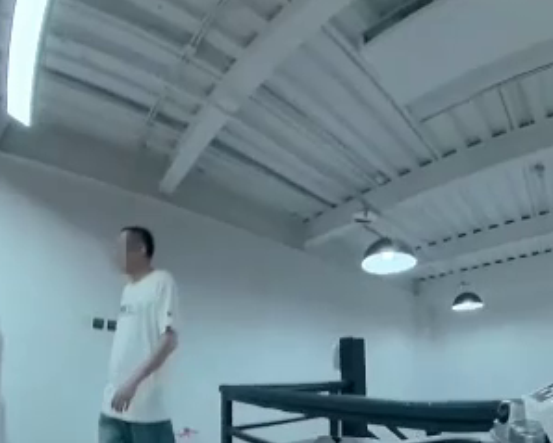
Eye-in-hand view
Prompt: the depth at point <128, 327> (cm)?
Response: 132.2 cm

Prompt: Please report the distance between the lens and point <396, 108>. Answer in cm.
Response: 245.9 cm

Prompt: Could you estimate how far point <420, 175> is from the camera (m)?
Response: 2.957 m

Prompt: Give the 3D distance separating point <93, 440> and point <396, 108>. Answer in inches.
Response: 152.7 in

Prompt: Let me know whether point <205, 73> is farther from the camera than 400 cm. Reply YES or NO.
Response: NO

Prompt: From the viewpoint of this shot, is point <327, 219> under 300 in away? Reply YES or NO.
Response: YES

